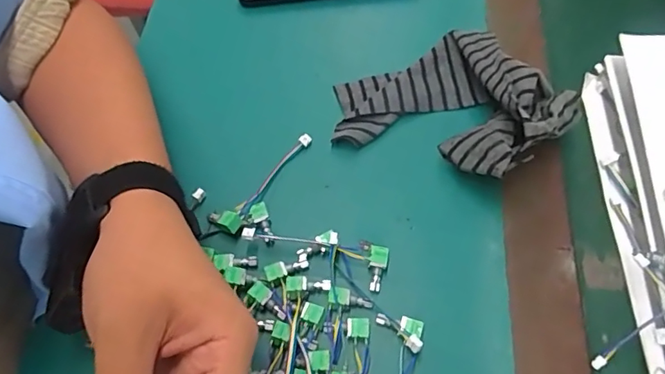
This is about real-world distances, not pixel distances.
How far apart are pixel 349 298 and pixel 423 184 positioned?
0.330 ft

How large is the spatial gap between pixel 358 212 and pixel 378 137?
0.061 m

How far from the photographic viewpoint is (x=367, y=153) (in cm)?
37.2

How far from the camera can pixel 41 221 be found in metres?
0.245

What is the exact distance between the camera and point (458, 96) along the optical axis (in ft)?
1.266

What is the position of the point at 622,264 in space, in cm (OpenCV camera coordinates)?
(19.4, 5.2, 34.0)

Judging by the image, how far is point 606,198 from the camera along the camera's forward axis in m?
0.358

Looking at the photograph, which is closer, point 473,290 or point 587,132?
point 473,290

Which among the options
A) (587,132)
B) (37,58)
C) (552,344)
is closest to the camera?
(552,344)

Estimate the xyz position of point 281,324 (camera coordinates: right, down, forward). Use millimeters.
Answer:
(-31, 83, 303)

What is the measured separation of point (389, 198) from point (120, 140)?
7.51 inches

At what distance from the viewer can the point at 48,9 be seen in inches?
13.12

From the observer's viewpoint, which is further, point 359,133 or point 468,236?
point 359,133

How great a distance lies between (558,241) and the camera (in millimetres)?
333

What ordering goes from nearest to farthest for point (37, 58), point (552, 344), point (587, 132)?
point (552, 344) → point (37, 58) → point (587, 132)

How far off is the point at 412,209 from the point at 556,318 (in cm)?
11.1

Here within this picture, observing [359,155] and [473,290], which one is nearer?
[473,290]

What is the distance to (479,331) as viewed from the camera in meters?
0.310

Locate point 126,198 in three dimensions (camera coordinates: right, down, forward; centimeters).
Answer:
(-10.9, 0.6, 26.1)

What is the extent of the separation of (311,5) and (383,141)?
0.528ft

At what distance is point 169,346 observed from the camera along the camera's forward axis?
221 millimetres

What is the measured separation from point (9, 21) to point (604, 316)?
0.433 meters

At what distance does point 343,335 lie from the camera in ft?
1.005
